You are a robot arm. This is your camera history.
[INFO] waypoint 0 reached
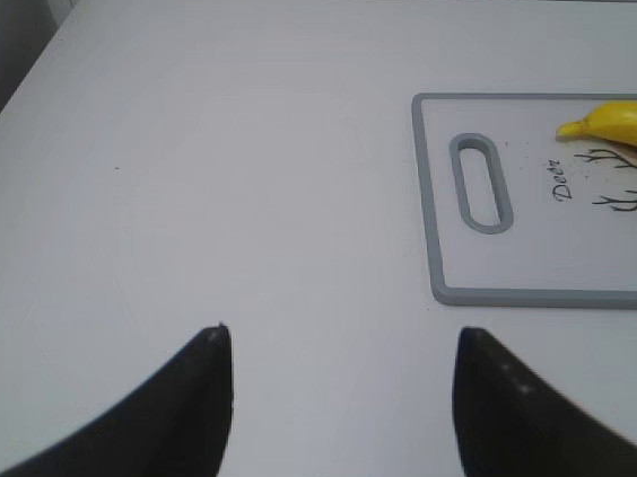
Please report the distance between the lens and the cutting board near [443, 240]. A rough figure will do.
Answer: 41 centimeters
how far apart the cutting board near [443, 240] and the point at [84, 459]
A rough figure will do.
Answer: 36 centimeters
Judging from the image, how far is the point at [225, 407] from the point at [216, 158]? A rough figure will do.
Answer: 39 centimeters
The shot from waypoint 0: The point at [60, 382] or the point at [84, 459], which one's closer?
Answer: the point at [84, 459]
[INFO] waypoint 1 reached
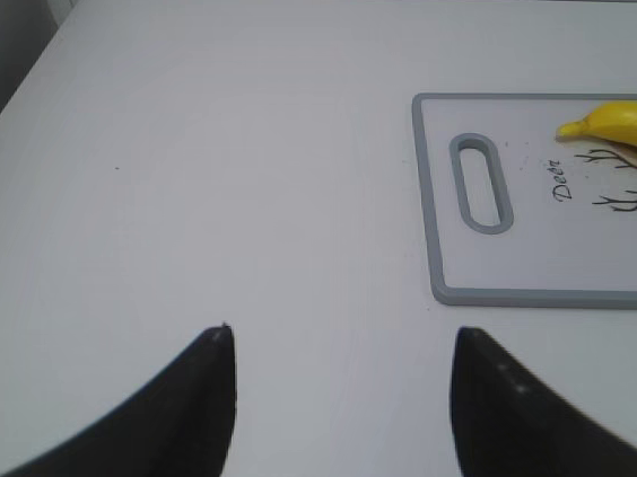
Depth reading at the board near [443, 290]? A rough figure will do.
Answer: 38 centimeters
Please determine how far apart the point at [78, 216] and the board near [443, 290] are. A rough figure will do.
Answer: 29 centimeters
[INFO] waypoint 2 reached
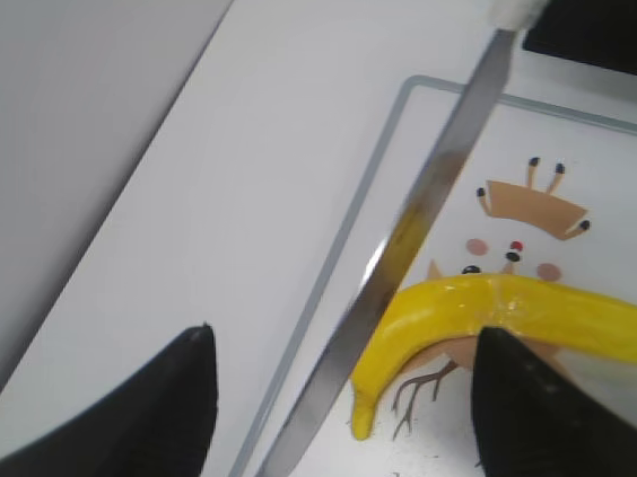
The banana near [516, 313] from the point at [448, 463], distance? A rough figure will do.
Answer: 9 centimeters
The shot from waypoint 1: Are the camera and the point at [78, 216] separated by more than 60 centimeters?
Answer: no
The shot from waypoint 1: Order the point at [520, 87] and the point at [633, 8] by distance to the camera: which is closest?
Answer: the point at [520, 87]
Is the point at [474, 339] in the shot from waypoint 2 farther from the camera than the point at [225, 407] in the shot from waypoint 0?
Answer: yes
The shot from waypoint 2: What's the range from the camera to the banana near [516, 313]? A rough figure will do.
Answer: 29 centimeters
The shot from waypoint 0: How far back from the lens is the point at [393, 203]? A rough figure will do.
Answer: 44 centimeters
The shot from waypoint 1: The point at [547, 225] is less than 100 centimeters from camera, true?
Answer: yes
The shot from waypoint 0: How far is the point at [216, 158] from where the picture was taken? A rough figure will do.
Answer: 48 centimeters
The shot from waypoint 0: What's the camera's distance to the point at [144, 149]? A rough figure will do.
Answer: 49 centimeters
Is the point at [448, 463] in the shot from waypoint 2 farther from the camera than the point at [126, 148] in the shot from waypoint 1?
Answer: no
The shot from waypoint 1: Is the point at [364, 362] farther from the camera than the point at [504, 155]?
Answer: no
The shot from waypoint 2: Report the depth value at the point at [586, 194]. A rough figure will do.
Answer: 33 centimeters
